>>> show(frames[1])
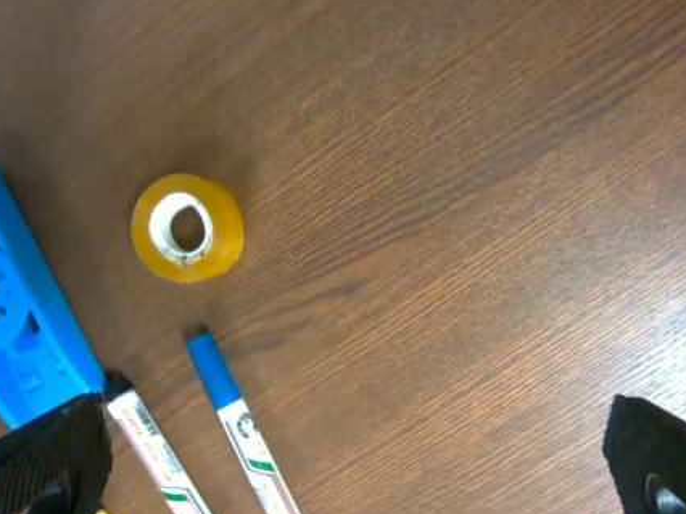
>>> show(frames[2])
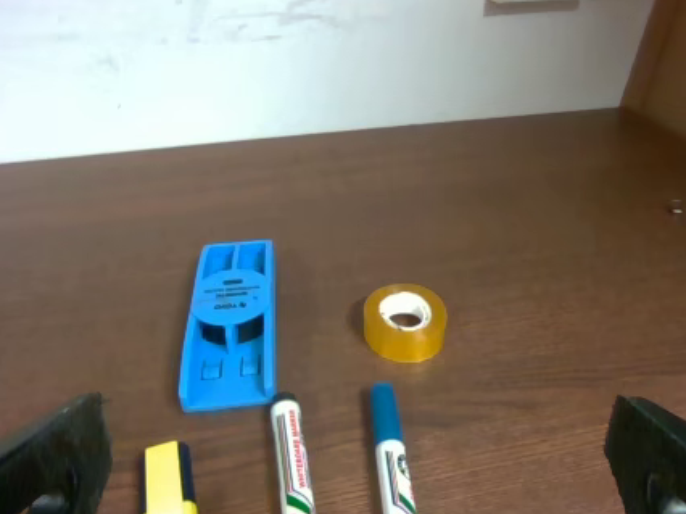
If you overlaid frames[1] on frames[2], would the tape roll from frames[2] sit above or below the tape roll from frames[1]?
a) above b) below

b

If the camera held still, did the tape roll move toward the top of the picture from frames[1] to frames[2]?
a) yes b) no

b

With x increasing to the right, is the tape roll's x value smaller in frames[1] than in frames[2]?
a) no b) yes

b

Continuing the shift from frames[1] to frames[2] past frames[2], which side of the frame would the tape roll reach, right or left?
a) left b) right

b

